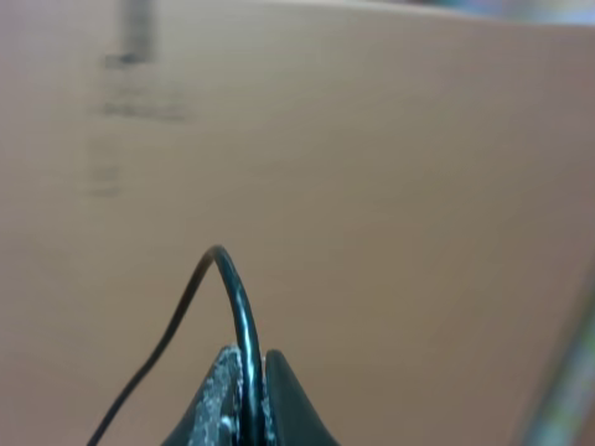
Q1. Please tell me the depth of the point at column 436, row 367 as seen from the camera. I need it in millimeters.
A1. Roughly 602 millimeters.

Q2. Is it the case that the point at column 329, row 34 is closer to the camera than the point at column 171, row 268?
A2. Yes.

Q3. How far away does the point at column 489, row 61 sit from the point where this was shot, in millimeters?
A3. Looks like 456 millimeters.

